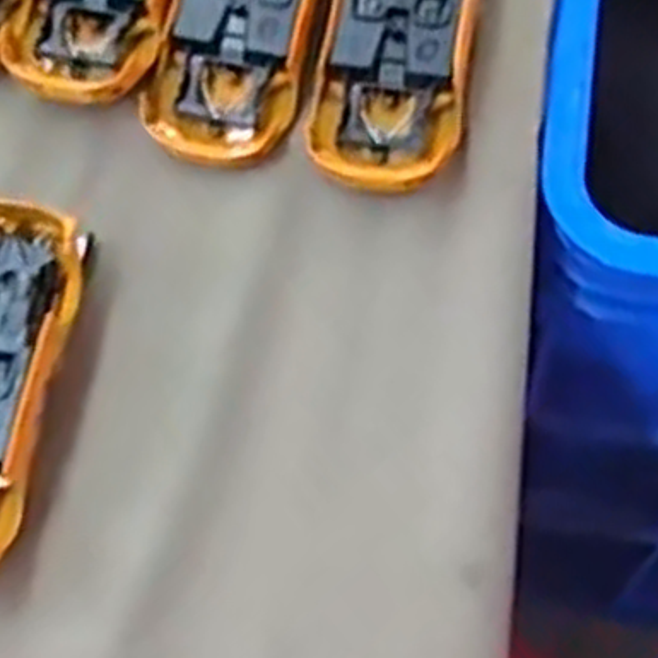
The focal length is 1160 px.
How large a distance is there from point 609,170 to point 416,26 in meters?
0.261

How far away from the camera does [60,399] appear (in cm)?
38.9

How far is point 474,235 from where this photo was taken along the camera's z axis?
414 millimetres

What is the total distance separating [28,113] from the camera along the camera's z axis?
0.446 m

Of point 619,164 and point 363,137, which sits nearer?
point 363,137

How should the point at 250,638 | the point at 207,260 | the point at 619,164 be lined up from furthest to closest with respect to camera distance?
1. the point at 619,164
2. the point at 207,260
3. the point at 250,638

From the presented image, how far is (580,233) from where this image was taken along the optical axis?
426 millimetres

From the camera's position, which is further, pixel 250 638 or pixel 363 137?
pixel 363 137

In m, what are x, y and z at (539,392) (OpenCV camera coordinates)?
(0.101, 0.030, 0.563)

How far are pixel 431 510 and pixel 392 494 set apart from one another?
0.013 m

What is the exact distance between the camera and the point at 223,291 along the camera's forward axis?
15.95 inches

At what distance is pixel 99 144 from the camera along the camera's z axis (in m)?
0.437

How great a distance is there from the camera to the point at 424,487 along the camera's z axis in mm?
372

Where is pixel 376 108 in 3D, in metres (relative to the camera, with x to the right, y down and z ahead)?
(0.018, -0.082, 0.427)

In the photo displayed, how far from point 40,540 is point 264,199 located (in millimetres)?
141

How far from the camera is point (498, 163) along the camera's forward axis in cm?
42.8

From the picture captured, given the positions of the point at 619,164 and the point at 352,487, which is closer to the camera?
the point at 352,487

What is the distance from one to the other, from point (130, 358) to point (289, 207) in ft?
0.257

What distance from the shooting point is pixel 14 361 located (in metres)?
0.371

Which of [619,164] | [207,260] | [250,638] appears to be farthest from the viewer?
[619,164]

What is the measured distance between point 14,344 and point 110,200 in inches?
2.94

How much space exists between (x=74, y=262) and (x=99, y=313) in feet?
0.078

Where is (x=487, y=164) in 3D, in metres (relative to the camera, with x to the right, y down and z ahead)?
(0.059, -0.061, 0.427)
